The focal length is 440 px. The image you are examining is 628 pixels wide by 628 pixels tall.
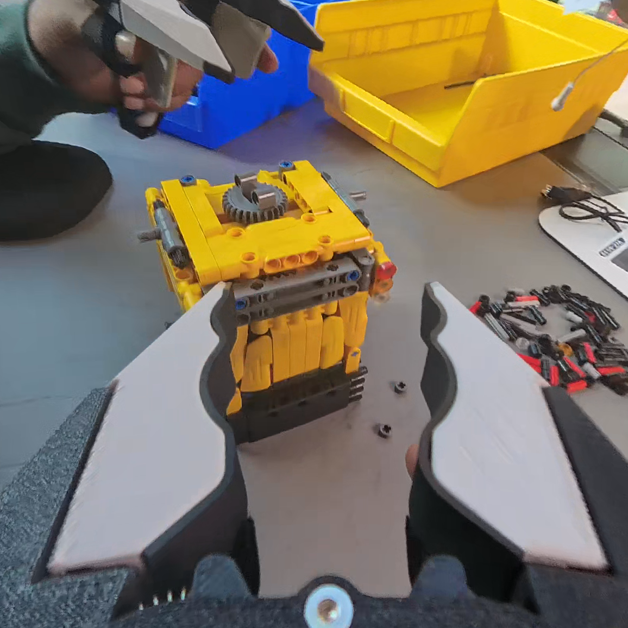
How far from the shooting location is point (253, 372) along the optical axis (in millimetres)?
201

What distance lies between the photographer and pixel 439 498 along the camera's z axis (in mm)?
68

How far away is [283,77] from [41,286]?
0.34m

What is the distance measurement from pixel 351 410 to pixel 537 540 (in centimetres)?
18.3

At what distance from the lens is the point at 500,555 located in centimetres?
6.1

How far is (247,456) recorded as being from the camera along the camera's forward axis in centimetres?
22.2

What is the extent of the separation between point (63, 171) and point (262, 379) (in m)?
0.29

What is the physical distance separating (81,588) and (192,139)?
461mm

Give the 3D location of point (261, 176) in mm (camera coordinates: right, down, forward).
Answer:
(-25, -67, 219)

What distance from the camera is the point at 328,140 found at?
48.3 cm

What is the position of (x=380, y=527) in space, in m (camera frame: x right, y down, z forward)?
(0.032, 0.099, 0.198)

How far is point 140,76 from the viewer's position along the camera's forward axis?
29.6 cm

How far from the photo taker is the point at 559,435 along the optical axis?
77mm

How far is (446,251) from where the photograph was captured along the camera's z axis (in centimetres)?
34.9

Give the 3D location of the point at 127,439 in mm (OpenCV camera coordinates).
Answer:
(-33, 23, 79)

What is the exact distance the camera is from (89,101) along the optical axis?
1.080 ft
